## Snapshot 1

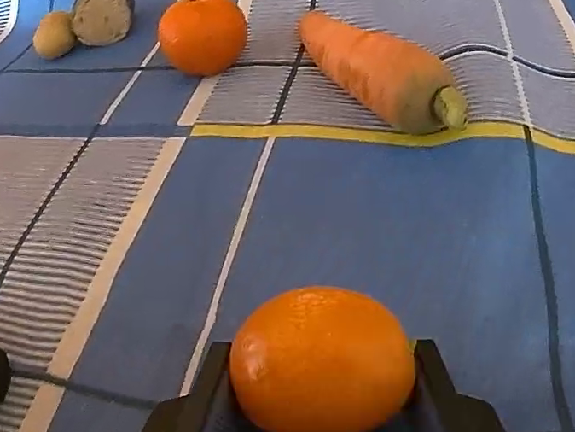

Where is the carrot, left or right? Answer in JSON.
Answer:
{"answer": "right"}
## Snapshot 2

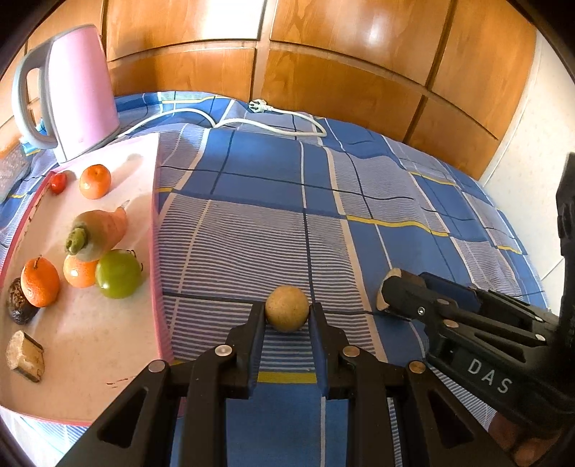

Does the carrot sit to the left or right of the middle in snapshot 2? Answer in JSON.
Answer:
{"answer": "left"}
